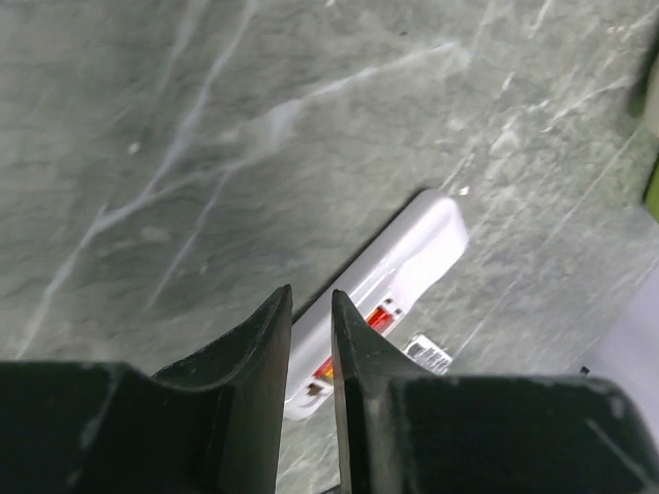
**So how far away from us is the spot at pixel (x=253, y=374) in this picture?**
2.9 in

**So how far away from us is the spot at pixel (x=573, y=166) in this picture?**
11.0 in

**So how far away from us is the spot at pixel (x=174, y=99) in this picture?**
4.5 in

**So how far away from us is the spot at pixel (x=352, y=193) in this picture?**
6.7 in

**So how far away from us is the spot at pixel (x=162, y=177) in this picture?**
4.8 in

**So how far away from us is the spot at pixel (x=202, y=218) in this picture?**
5.4 in

